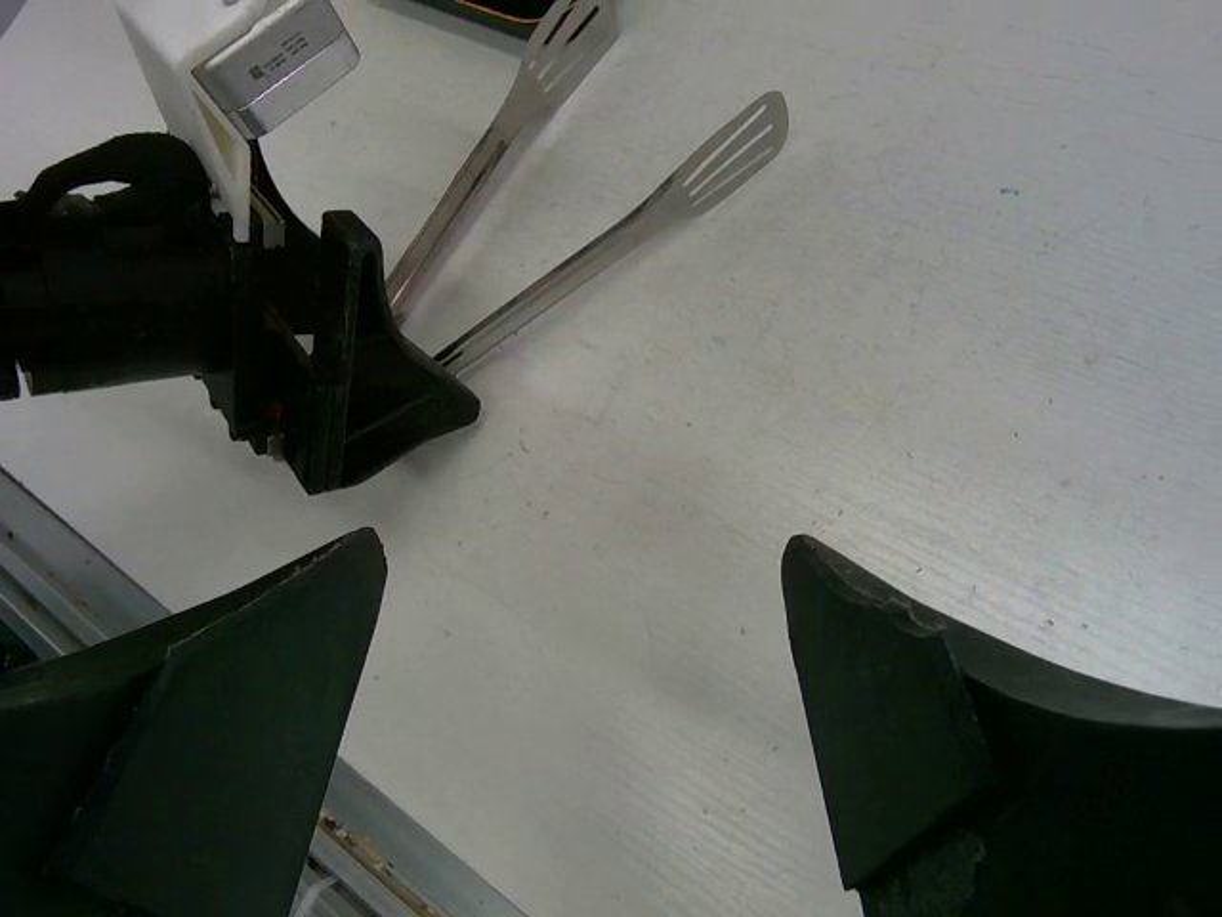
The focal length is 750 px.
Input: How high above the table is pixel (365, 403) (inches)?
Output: 2.8 in.
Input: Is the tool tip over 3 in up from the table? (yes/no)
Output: Yes.
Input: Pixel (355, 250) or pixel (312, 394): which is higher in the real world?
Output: Pixel (355, 250).
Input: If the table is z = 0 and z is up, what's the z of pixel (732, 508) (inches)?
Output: 0.0 in.
